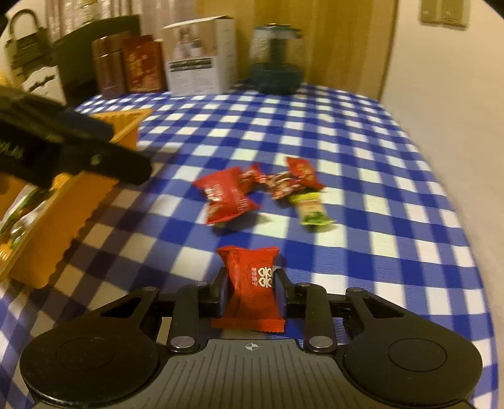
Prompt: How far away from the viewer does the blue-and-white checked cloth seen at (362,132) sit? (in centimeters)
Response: 35.9 centimeters

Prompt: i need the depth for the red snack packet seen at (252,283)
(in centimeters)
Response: 12.8 centimeters

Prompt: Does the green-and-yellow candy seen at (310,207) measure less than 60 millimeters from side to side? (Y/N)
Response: Y

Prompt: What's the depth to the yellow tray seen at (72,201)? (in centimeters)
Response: 17.4 centimeters

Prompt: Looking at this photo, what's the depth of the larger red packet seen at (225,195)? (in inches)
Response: 8.1 inches

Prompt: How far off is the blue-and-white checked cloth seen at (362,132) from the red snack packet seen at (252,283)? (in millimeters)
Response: 353 millimeters

